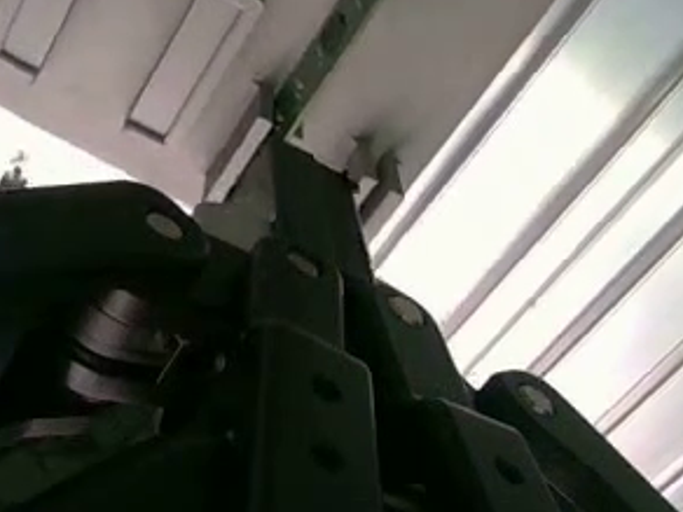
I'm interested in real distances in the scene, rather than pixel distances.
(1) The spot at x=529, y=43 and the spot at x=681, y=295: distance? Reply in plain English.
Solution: Measured in 3D, the distance from the spot at x=529, y=43 to the spot at x=681, y=295 is 11.3 cm.
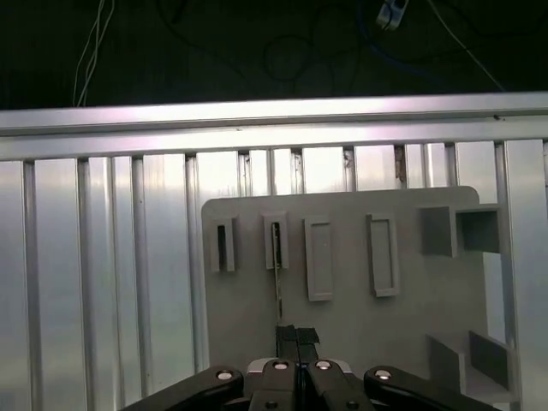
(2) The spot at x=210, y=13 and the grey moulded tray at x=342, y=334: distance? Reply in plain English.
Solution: Measured in 3D, the distance from the spot at x=210, y=13 to the grey moulded tray at x=342, y=334 is 115.6 cm.
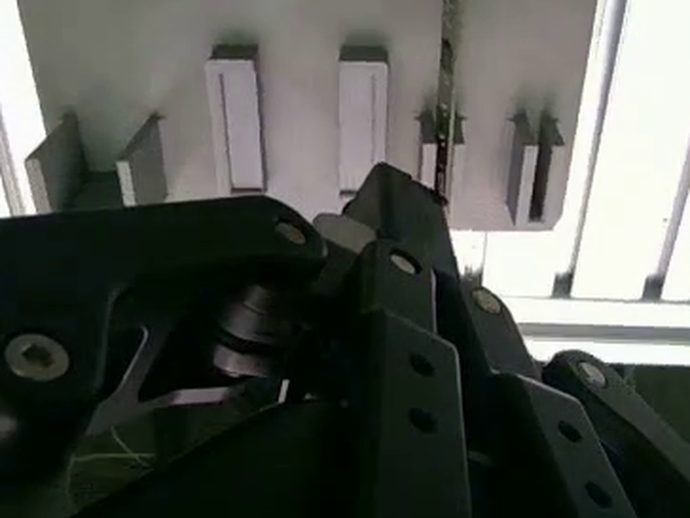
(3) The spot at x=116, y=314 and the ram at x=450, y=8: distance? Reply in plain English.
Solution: Measured in 3D, the distance from the spot at x=116, y=314 to the ram at x=450, y=8 is 20.8 cm.
